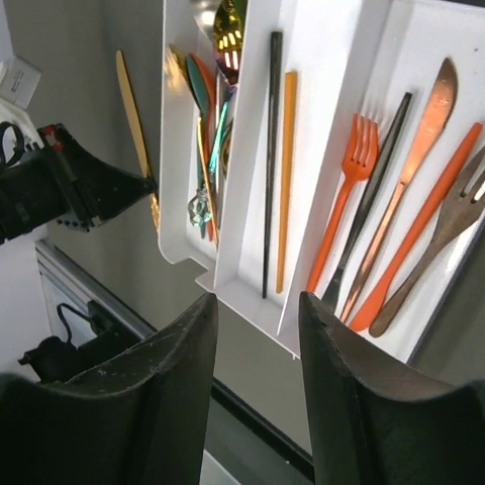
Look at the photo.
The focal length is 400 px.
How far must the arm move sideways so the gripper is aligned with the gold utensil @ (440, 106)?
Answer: right by 105 millimeters
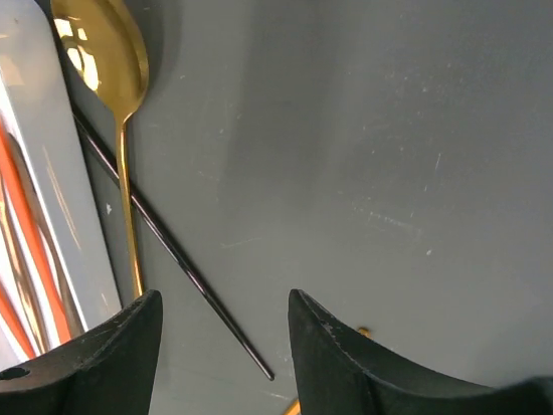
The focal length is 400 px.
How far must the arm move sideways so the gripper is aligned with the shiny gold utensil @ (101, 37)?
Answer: left by 48 millimeters
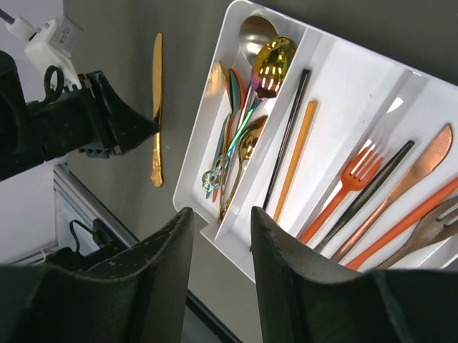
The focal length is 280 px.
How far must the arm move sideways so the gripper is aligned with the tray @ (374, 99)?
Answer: right by 127 millimeters
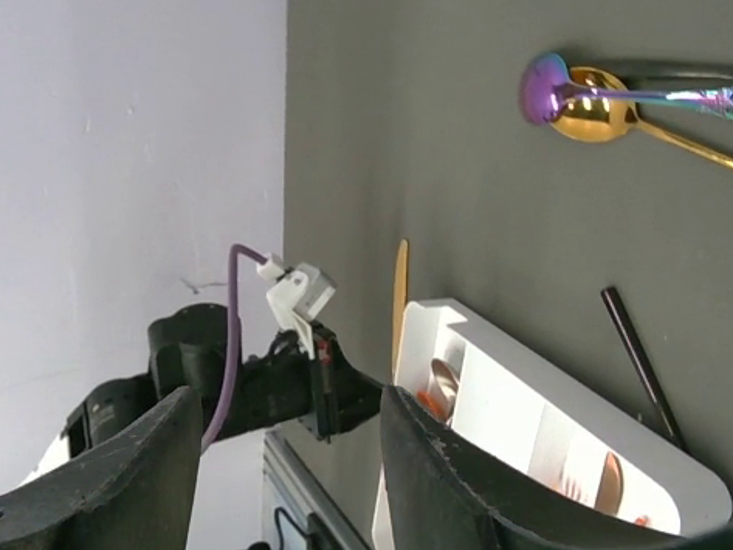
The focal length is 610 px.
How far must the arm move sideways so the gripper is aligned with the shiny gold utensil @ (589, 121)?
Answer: right by 168 millimeters
